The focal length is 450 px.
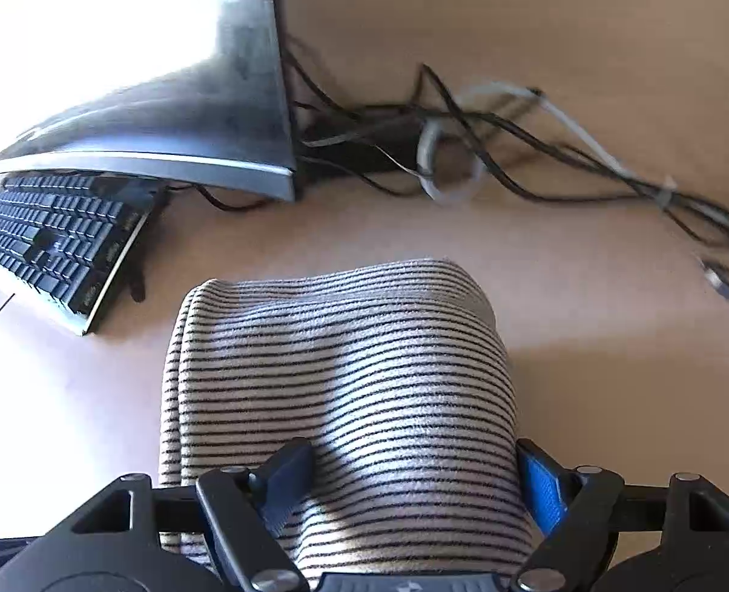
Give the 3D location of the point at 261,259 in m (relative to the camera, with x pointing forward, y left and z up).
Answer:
(0.307, 0.071, 0.026)

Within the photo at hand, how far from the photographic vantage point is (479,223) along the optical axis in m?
0.296

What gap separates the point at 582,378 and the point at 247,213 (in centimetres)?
27.3

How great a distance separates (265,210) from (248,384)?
0.781ft

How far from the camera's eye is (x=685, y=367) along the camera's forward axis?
189mm

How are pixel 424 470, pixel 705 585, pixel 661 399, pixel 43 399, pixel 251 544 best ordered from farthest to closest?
pixel 43 399, pixel 661 399, pixel 424 470, pixel 251 544, pixel 705 585

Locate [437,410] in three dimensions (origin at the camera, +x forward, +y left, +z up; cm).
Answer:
(11.8, -2.0, -3.1)

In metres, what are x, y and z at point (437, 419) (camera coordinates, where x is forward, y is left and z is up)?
(0.117, -0.019, -0.033)

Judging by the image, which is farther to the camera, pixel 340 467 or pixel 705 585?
pixel 340 467

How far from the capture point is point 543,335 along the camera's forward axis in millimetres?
222

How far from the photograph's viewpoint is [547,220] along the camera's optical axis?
28.9cm

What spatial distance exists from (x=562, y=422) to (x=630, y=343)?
0.210ft

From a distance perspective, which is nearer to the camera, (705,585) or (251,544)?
(705,585)

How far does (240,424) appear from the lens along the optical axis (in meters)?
0.131

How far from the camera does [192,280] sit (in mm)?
306

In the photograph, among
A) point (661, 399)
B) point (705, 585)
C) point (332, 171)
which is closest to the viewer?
point (705, 585)

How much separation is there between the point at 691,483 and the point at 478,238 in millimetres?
229

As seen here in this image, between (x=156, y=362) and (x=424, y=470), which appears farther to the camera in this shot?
(x=156, y=362)

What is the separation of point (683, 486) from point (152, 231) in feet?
1.314

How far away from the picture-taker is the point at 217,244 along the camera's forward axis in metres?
0.330

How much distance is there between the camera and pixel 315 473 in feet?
0.396

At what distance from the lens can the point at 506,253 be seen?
27.1cm

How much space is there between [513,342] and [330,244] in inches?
5.58
